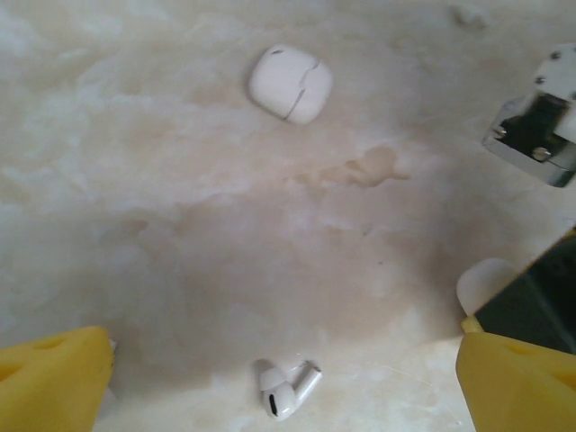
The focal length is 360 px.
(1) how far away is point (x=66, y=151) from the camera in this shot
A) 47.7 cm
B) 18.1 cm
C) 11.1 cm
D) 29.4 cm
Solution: B
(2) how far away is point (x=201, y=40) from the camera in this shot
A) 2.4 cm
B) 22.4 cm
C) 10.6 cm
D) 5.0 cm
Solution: B
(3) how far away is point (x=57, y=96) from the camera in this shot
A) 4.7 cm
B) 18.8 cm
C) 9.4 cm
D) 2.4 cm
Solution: B
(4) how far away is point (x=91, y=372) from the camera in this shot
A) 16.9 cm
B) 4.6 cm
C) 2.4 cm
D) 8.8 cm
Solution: D
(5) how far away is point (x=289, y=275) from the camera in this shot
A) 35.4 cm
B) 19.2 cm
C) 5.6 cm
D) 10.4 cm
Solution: B
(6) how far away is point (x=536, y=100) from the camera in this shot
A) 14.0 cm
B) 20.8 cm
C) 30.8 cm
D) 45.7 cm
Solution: A
